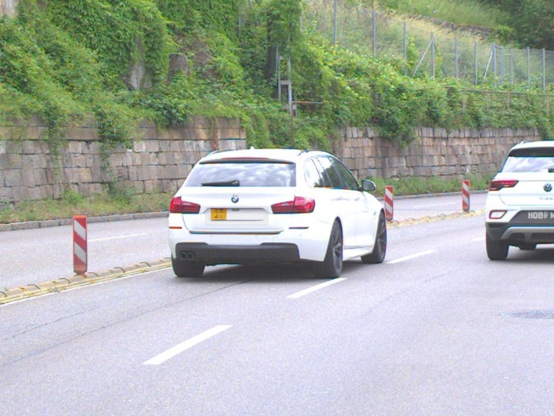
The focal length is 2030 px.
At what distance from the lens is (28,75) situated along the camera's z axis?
39861 mm

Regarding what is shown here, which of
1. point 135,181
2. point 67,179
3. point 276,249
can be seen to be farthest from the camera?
point 135,181

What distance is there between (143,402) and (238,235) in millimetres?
9618

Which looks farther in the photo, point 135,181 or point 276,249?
point 135,181

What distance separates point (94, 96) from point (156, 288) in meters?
21.1

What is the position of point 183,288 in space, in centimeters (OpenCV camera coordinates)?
(-98, 84, 2126)

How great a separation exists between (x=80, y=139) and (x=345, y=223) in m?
18.3

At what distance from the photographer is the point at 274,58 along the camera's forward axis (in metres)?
53.5

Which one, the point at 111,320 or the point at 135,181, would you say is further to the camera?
the point at 135,181

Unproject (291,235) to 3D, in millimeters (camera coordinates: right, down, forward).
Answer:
(154, 290, 21399)

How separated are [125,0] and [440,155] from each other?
17189mm

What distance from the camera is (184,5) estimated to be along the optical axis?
49300mm

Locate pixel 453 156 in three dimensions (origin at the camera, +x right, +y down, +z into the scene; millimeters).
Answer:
(5277, -1549, 60642)

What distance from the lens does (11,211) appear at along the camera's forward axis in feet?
120

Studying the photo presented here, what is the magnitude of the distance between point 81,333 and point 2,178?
826 inches

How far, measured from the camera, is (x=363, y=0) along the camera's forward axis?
2466 inches

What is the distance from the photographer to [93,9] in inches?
1731

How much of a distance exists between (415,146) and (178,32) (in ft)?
45.8

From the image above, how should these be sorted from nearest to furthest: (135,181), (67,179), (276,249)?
1. (276,249)
2. (67,179)
3. (135,181)

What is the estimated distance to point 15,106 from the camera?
37.3m

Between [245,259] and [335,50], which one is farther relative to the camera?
[335,50]

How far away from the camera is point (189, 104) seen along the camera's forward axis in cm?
4491

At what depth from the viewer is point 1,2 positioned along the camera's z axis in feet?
133
